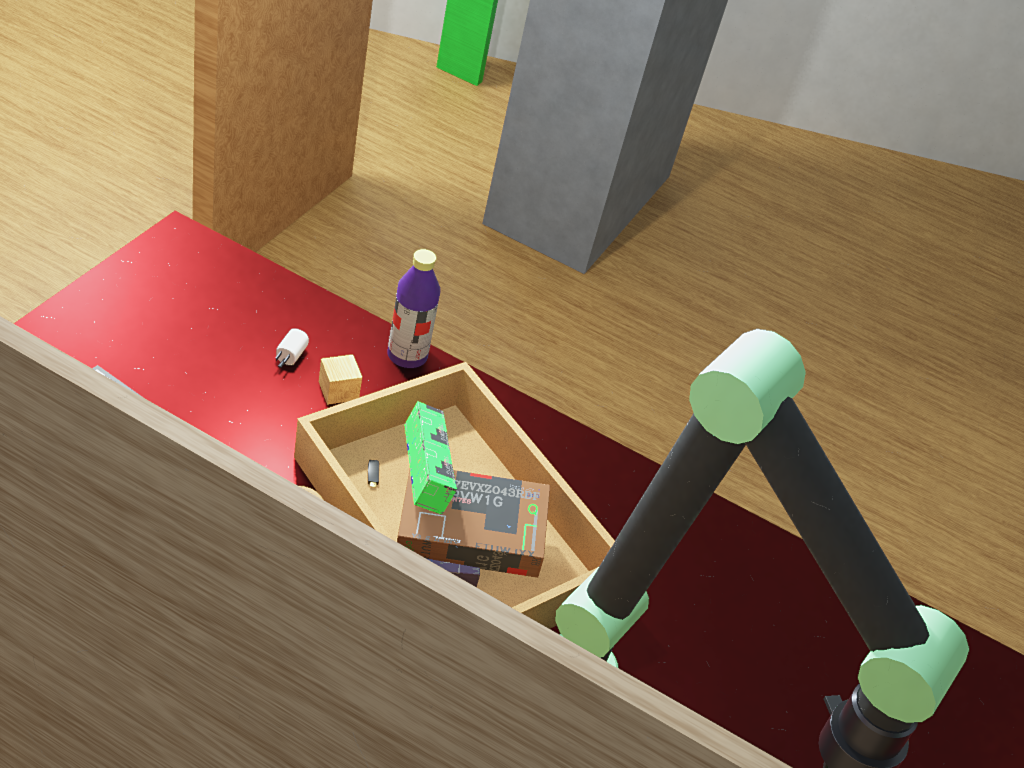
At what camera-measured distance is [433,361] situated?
1842 mm

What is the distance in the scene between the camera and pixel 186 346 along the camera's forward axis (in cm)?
177.0

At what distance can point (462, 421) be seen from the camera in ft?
5.783

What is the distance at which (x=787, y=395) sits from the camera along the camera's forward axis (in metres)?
1.098

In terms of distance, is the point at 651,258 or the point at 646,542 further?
the point at 651,258

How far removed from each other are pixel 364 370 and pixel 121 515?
793 millimetres

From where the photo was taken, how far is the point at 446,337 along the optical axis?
2.963 m

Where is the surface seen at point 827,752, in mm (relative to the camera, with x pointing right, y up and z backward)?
(310, -362, -1235)

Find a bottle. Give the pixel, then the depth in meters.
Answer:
(414, 312), 1.747 meters

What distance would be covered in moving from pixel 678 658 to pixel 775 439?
543 millimetres

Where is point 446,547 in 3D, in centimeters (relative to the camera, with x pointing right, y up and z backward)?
(-7.9, -19.8, -152.4)

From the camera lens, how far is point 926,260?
356.2 cm

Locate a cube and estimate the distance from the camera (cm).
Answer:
(340, 379), 171.7 cm

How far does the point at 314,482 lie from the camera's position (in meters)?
1.629

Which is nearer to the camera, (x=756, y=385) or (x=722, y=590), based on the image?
(x=756, y=385)

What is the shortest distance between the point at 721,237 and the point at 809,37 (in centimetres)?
75.4

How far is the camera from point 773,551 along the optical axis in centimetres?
170.4

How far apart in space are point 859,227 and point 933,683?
2.684 metres

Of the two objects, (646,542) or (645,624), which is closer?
(646,542)
